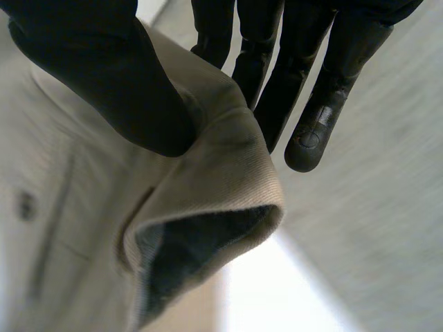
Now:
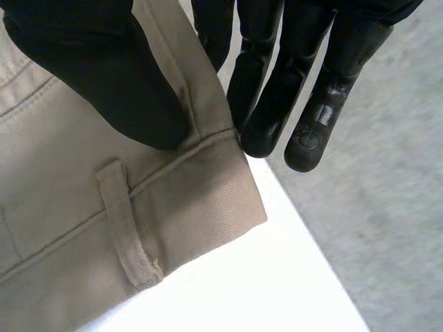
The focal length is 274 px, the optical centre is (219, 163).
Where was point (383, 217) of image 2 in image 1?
[384, 250]
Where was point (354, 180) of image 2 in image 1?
[351, 218]
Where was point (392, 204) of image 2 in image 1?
[390, 236]
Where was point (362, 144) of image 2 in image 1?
[352, 184]
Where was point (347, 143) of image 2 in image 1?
[338, 184]
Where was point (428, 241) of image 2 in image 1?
[430, 268]
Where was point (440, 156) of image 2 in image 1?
[423, 187]
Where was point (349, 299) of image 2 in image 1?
out of view
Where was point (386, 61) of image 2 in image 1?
[360, 110]
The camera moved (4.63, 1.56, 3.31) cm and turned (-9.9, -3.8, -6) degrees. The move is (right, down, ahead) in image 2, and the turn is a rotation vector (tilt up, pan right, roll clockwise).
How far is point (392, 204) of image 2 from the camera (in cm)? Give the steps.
In image 1: (390, 236)
Lens distortion: small
Corrected for the turn = (390, 236) rotated by (9.9, 3.8, 6) degrees = (403, 207)
Disparity in x = 403 − 392 = 11 px
Pixels from centre = 403 − 219 = 184 px
Depth = (focal length × move right − pixels from centre × move ahead) / disparity = (274 × 4.63 − 184 × 3.31) / 11 = (1268.62 − 609.04) / 11 = 659.58 / 11 = 60.0 cm
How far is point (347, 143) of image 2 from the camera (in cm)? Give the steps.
In image 1: (338, 184)
Lens distortion: small
Corrected for the turn = (338, 184) rotated by (9.9, 3.8, 6) degrees = (360, 150)
Disparity in x = 360 − 347 = 13 px
Pixels from centre = 360 − 219 = 141 px
Depth = (focal length × move right − pixels from centre × move ahead) / disparity = (274 × 4.63 − 141 × 3.31) / 13 = (1268.62 − 466.71) / 13 = 801.91 / 13 = 61.7 cm
